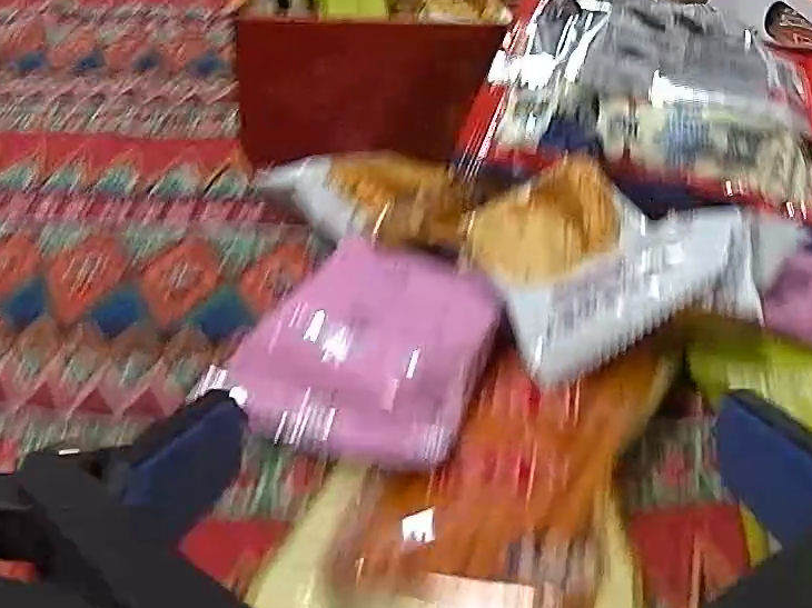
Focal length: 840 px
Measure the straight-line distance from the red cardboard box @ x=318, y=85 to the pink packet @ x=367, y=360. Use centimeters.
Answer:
~14.0 centimetres
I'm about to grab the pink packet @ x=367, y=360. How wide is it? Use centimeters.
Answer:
~6.2 centimetres
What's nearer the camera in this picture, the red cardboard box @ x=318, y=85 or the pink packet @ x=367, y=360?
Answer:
The pink packet
